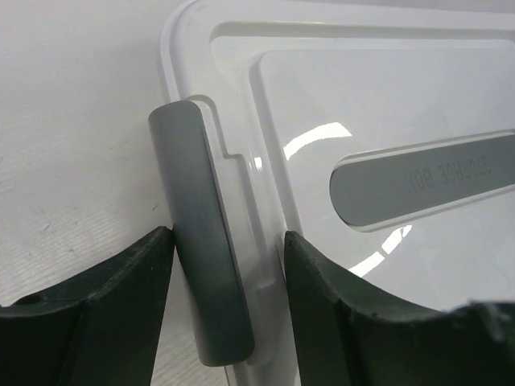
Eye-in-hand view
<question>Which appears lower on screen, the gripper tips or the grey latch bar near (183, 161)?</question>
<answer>In the camera image, the gripper tips appear lower than the grey latch bar near (183, 161).</answer>
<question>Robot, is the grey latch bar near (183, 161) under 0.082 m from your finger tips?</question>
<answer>Yes.</answer>
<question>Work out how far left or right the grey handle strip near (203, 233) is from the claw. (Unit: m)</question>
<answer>0.009 m to the left, more or less.</answer>
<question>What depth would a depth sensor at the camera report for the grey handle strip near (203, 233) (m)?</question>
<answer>Maybe 0.133 m.</answer>
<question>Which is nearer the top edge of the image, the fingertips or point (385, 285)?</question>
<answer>The fingertips are nearer the top of the image than point (385, 285).</answer>
